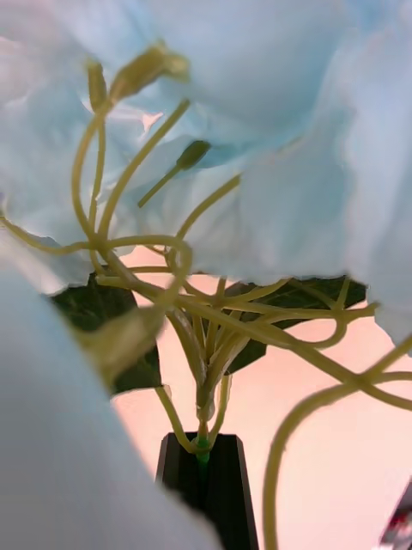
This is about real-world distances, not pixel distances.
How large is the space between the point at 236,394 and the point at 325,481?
0.441 ft

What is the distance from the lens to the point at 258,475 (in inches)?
12.14

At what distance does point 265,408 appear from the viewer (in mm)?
305

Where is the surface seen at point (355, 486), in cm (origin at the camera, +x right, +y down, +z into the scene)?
(15.2, 21.2, 33.4)

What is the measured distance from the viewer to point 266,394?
30.5cm

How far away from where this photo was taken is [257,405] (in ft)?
0.99

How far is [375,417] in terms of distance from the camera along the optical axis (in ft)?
1.10

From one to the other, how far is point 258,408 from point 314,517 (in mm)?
131

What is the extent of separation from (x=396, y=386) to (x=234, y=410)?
17.2cm

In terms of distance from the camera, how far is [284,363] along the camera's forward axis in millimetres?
307

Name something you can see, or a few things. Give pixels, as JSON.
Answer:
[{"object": "blue flower", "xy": [257, 127]}]

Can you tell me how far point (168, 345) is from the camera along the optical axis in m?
0.28

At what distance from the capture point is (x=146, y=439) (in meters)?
0.28

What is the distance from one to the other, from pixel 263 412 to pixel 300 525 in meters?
0.12

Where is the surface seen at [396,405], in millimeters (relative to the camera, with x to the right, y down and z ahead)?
(195, 132, 338)
